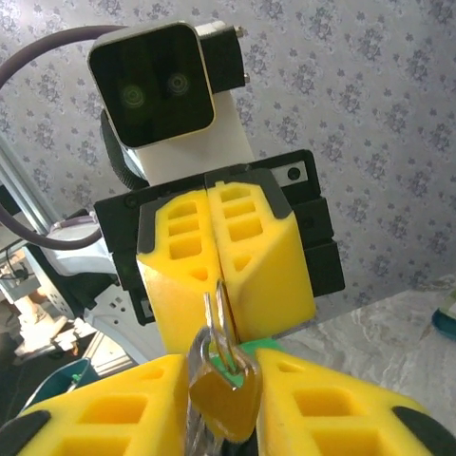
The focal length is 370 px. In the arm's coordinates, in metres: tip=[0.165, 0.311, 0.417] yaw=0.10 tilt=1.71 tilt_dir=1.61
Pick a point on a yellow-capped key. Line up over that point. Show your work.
Yellow-capped key: pixel (225, 391)
Where the gripper would land: (220, 368)
Error right in the picture ≈ 0.002 m
Error up in the picture ≈ -0.011 m
Picture right, in the arm's axes = (cos(yaw), sin(yaw)) = (cos(0.10), sin(0.10)) = (0.995, 0.100)
Picture up, in the arm's axes = (-sin(yaw), cos(yaw)) = (-0.100, 0.995)
Move = error right × picture right + error up × picture up = 0.002 × (0.995, 0.100) + (-0.011) × (-0.100, 0.995) = (0.003, -0.011) m
New position = tip + move = (0.165, 0.311) + (0.003, -0.011) = (0.168, 0.300) m
Length of the move = √(0.003² + (-0.011)²) = 0.011 m
Lined up before moving (within 0.02 m)? 0.011 < 0.02, so yes
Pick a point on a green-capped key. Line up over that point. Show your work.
Green-capped key: pixel (246, 354)
Where the gripper would land: (220, 368)
Error right in the picture ≈ 0.009 m
Error up in the picture ≈ -0.008 m, after correcting for the viewing angle (in raw pixels, the point is above the landing spot)
Picture right, in the arm's axes = (cos(yaw), sin(yaw)) = (cos(0.10), sin(0.10)) = (0.995, 0.100)
Picture up, in the arm's axes = (-sin(yaw), cos(yaw)) = (-0.100, 0.995)
Move = error right × picture right + error up × picture up = 0.009 × (0.995, 0.100) + (-0.008) × (-0.100, 0.995) = (0.010, -0.007) m
New position = tip + move = (0.165, 0.311) + (0.010, -0.007) = (0.175, 0.304) m
Length of the move = √(0.010² + (-0.007)²) = 0.012 m
Lined up before moving (within 0.02 m)? 0.012 < 0.02, so yes
